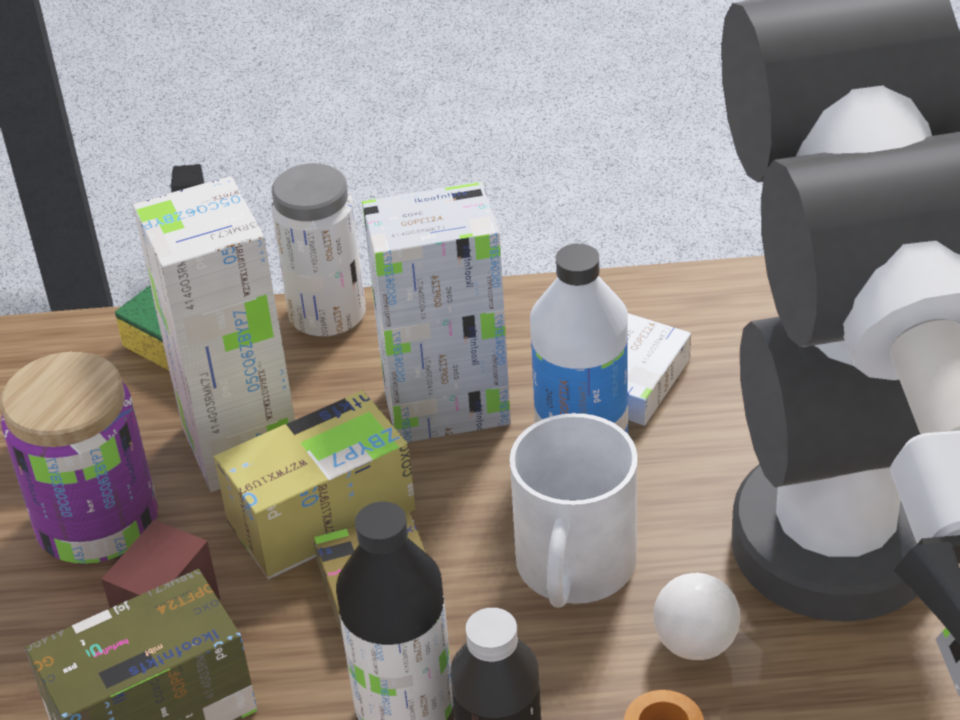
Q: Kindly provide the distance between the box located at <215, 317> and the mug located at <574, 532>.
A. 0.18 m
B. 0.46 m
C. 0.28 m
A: C.
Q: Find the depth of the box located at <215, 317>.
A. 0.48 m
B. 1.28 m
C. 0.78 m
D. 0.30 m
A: B.
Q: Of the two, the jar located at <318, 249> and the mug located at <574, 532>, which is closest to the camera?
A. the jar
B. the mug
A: B.
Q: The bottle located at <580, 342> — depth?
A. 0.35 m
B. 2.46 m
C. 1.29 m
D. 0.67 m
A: C.
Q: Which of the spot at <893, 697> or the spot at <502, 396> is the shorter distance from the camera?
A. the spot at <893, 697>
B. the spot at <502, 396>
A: A.
